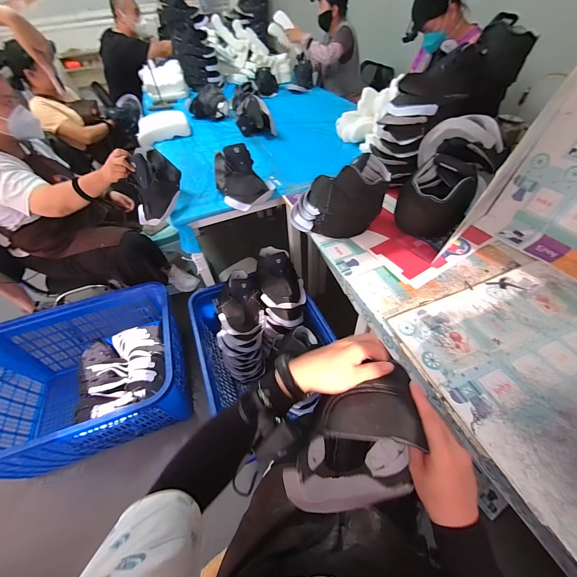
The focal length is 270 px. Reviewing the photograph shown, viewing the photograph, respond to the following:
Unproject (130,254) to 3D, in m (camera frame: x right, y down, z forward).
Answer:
(-0.674, -0.145, 1.145)

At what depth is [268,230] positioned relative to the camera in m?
2.268

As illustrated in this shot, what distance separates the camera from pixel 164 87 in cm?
186.8

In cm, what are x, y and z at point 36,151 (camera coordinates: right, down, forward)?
(-111.0, -60.3, 118.2)

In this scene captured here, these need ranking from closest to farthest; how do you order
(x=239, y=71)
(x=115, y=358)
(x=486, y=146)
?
(x=486, y=146)
(x=115, y=358)
(x=239, y=71)

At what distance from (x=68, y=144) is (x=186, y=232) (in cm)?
141.1

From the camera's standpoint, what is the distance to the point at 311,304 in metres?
1.172

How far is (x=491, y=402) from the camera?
505 mm

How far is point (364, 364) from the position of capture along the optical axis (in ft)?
1.234

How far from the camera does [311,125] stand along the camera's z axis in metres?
1.493

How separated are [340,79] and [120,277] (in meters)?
2.167

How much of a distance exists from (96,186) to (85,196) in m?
0.077

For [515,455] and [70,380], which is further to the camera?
[70,380]

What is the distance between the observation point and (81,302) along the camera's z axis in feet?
4.145

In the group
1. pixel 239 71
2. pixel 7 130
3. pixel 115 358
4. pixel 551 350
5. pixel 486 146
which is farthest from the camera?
pixel 239 71

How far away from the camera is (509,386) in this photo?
0.525m

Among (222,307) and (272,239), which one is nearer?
(222,307)

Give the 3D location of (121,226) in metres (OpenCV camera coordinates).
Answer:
(-0.863, -0.320, 1.384)

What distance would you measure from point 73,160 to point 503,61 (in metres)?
2.339

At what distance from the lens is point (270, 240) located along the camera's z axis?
2.296m

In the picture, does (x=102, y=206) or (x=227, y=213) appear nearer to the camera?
(x=227, y=213)

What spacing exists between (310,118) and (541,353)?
1.569m

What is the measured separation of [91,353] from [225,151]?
1.167m
